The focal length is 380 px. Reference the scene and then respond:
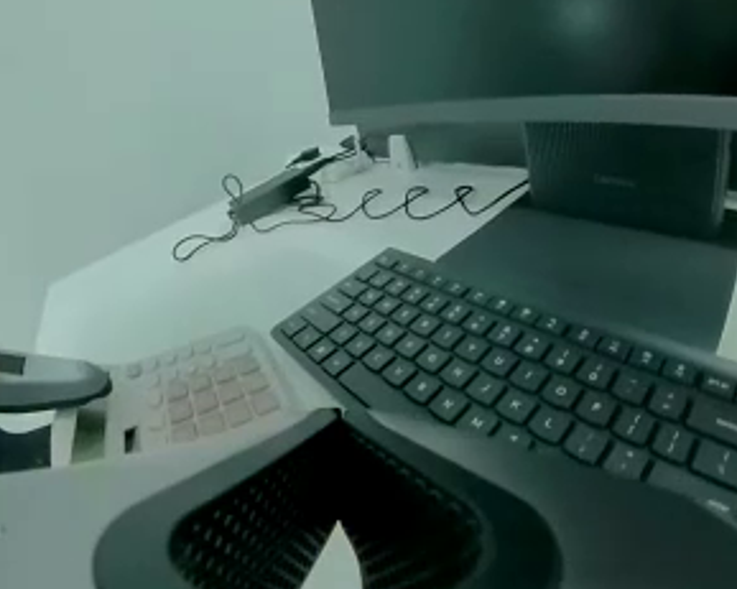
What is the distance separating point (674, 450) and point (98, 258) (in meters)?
0.804

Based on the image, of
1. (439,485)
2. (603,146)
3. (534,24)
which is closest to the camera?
(439,485)

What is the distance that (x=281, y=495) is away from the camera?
0.088m

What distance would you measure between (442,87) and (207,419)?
0.280 meters

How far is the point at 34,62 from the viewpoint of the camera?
0.440 metres

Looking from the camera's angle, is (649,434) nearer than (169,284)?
Yes

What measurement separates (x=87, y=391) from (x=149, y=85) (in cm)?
58.3

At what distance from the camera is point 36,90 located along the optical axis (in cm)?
46.1

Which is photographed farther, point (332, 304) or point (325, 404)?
point (332, 304)

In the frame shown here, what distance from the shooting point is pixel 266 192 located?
541mm

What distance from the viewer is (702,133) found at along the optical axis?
0.202m

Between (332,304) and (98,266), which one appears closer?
(332,304)

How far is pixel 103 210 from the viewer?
599 millimetres

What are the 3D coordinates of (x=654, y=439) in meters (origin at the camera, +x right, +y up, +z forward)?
(0.122, -0.066, 0.144)

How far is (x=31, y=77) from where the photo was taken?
448 mm

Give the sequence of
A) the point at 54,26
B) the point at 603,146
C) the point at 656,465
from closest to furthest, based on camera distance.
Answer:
1. the point at 656,465
2. the point at 603,146
3. the point at 54,26

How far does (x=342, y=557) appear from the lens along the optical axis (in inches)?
6.21

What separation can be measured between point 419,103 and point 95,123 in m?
0.588

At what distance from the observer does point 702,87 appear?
136mm

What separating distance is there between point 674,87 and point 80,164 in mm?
779

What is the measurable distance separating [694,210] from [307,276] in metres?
0.336

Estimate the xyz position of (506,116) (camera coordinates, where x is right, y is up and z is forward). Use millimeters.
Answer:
(93, 116, 230)

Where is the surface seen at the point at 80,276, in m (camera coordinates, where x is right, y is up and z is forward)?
(-0.503, 0.016, 0.581)
